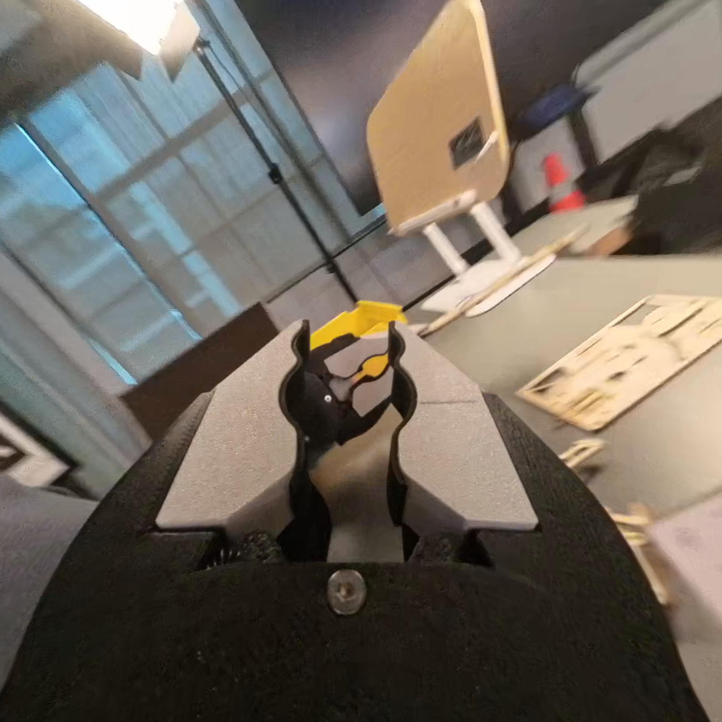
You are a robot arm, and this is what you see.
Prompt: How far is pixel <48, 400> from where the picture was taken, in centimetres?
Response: 255.4 cm

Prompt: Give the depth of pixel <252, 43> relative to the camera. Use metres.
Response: 2.399 m

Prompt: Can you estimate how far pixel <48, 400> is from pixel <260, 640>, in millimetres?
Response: 3471 mm

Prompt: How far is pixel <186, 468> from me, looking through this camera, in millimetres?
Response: 73 mm

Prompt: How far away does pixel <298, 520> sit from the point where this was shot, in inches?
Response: 11.9 in

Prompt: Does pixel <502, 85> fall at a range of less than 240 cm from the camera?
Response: yes

